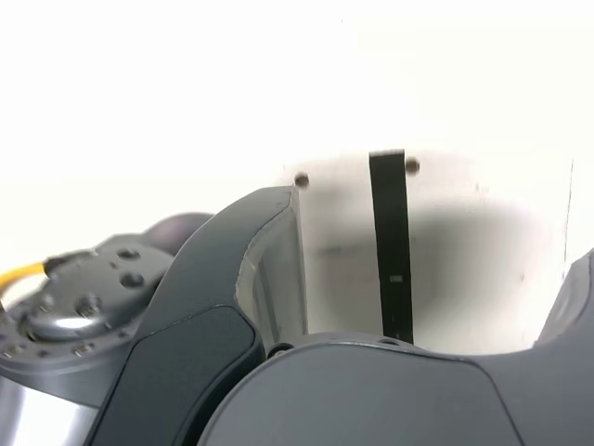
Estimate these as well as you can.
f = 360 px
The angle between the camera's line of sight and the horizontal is 71°.
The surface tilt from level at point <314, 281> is 0°.
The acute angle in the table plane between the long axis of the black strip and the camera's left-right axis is 82°.
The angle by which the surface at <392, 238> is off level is 0°.
